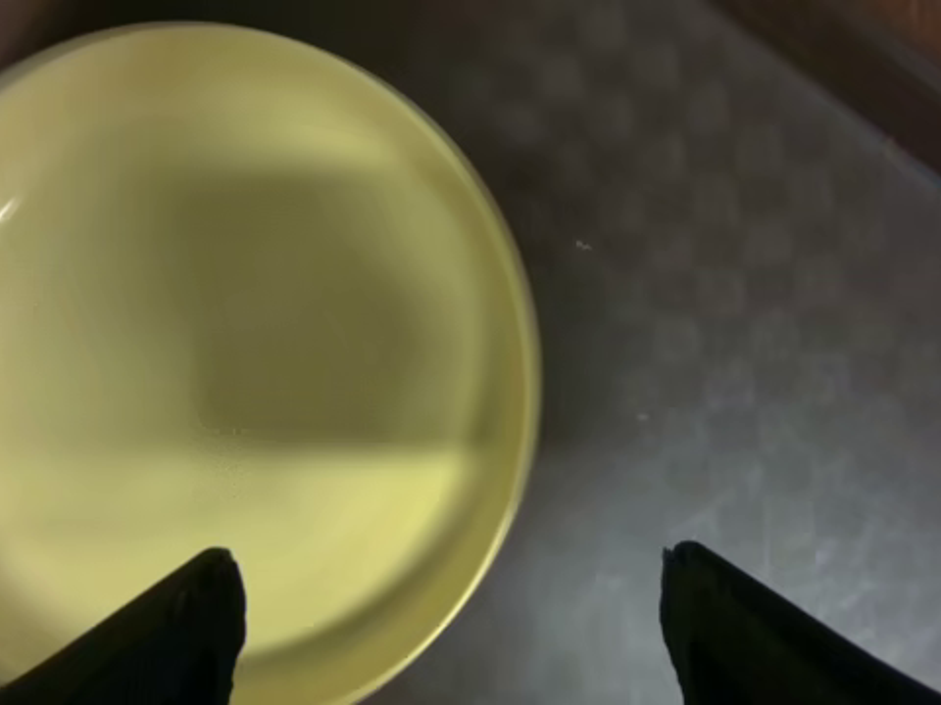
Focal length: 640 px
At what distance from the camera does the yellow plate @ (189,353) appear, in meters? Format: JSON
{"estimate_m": 0.187}

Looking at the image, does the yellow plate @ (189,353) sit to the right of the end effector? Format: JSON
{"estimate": false}

